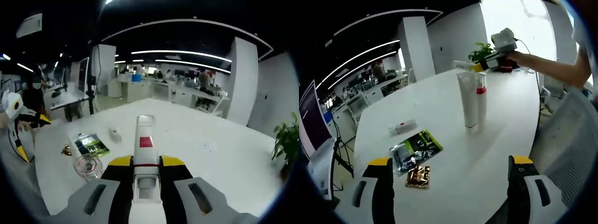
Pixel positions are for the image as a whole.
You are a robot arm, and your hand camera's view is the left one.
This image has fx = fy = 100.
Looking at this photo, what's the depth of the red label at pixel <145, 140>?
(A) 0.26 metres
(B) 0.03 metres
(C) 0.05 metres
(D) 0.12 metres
D
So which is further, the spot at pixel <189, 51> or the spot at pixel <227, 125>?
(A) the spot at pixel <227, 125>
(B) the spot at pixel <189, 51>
B
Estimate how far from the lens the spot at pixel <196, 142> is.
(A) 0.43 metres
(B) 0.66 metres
A
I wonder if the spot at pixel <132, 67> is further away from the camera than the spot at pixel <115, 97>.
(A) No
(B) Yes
B
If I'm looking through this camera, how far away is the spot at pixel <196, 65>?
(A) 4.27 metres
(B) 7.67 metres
A
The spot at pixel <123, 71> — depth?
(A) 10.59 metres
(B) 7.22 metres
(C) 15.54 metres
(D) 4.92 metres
D
